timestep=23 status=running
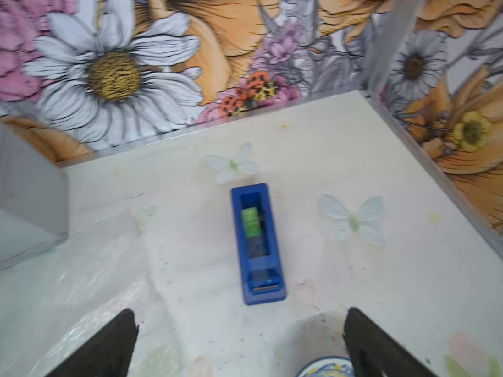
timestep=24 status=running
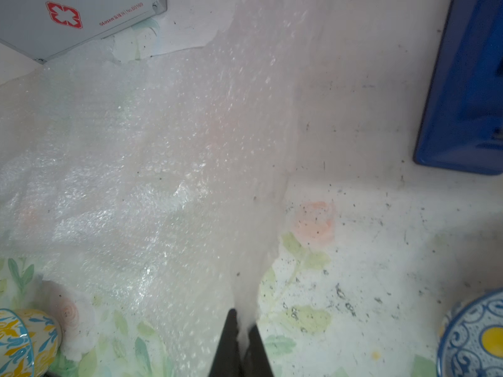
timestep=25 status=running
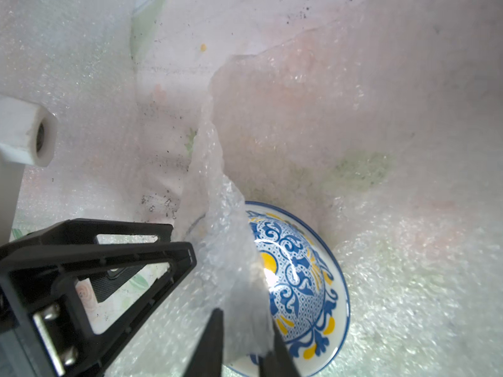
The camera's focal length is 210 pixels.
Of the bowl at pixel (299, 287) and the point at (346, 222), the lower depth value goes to the bowl at pixel (299, 287).
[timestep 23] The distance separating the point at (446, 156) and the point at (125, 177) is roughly 63.2 centimetres.
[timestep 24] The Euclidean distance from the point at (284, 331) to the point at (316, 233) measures 10.5 centimetres.
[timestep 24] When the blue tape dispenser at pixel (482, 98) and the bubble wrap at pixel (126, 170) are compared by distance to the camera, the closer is the blue tape dispenser.
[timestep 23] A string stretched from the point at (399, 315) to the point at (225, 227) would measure 26.9 centimetres.
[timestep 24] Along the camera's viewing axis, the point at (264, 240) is 23.3 centimetres out.
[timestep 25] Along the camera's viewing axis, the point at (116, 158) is 23.4 centimetres out.
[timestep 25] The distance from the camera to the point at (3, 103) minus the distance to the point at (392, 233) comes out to -5.6 centimetres.
